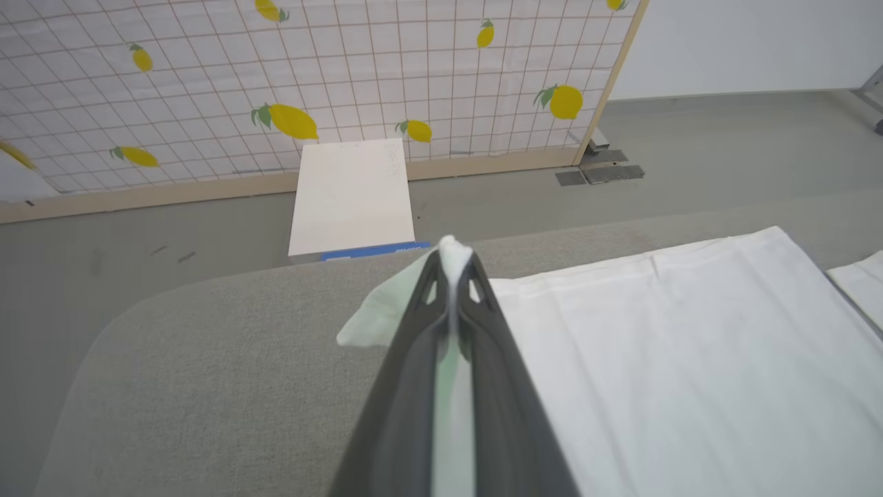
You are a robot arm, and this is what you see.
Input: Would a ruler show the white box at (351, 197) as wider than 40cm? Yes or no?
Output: no
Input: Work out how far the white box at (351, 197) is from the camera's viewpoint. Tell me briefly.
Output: The camera sees the white box at (351, 197) at a depth of 67.3cm.
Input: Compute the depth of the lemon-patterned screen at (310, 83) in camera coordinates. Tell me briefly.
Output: From the lens, the lemon-patterned screen at (310, 83) is about 63.7cm away.
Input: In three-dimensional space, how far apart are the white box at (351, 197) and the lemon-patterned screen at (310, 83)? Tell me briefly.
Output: Between the white box at (351, 197) and the lemon-patterned screen at (310, 83), the distance is 22.6cm.
